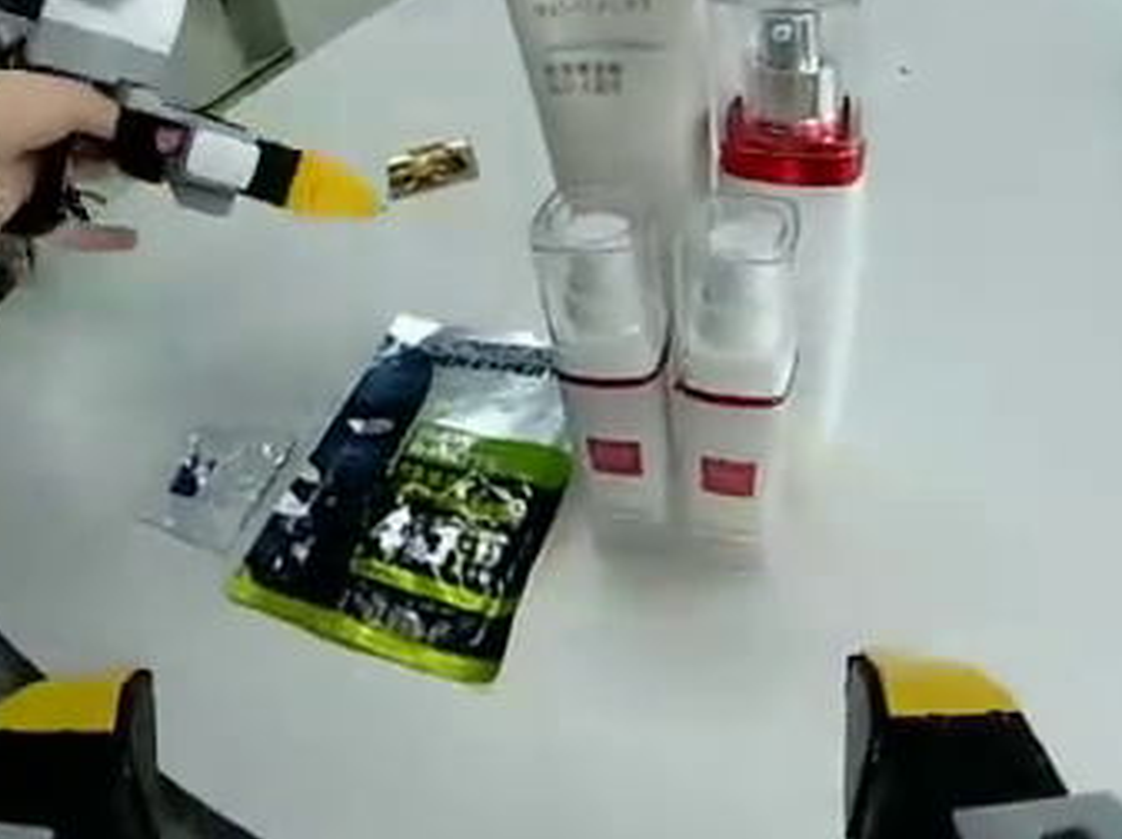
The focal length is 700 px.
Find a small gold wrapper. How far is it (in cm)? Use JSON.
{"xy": [431, 168], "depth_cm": 48.3}
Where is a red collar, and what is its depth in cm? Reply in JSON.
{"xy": [790, 154], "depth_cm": 15.3}
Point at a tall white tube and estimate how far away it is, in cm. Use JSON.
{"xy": [604, 31], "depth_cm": 16.4}
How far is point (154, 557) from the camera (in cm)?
27.0
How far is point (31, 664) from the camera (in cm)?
23.7
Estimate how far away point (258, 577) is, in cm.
25.0
